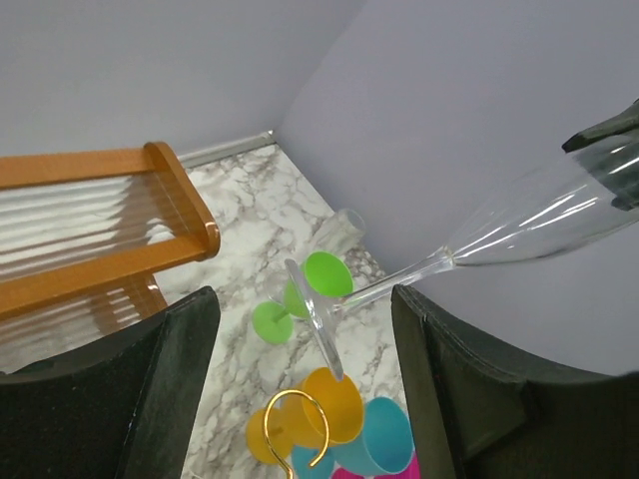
how far pixel (307, 221) from pixel (128, 15)
Report lengths in mm. Leave out the unit.
497
I'm wondering how far pixel (35, 137) is from pixel (564, 234). Report lengths in mm. Leave out the unit.
571
Compute the norm of the vector from pixel (484, 410) to pixel (295, 134). Report lengths in mm. Leave out the unit.
937
Work out how far pixel (128, 15) is from the camera's viewpoint. Report lengths in mm. Leave out the unit.
427
Is pixel (295, 134) nearer the camera than pixel (35, 137), or is it the reverse?
pixel (35, 137)
From where this photo was taken, how far away is pixel (484, 410)? Report lengths in mm. Leave out the unit.
66
